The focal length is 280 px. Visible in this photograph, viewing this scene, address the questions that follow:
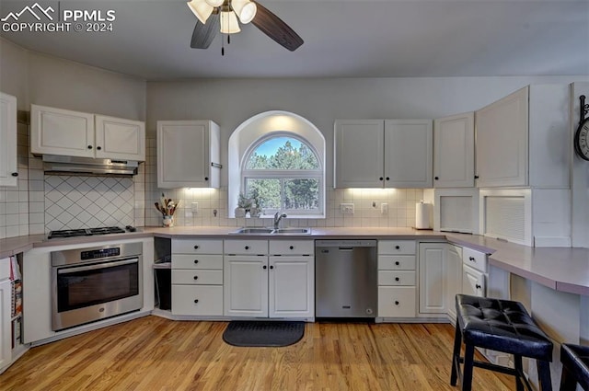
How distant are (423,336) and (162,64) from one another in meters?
3.67

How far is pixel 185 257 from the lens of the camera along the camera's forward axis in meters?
2.76

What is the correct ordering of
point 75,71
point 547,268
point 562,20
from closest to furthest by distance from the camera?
1. point 547,268
2. point 562,20
3. point 75,71

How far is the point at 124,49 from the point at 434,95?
327 cm

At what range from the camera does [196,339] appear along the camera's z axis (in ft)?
8.02

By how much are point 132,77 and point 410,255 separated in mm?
3616

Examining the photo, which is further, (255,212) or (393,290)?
(255,212)

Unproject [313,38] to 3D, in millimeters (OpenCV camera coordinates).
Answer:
(161, -1342, 2398)

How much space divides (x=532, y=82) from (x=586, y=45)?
2.10 ft

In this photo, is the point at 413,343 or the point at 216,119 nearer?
the point at 413,343

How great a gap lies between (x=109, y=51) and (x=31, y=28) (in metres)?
0.54

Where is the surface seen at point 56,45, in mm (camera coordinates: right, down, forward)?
(-2191, -1382, 2590)

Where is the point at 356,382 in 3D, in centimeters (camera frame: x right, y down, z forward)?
(42, 126, 190)

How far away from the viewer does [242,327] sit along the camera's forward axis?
8.71ft

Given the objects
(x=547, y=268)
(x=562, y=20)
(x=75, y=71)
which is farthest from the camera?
(x=75, y=71)

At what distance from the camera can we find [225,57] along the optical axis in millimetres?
2766

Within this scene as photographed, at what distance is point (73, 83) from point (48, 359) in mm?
2589

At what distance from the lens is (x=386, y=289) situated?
8.88 feet

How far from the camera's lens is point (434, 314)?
8.85 ft

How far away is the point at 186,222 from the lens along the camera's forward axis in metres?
3.38

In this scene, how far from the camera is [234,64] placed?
2928 mm

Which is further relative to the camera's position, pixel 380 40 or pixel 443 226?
pixel 443 226

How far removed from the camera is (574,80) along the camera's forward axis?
3.12 metres
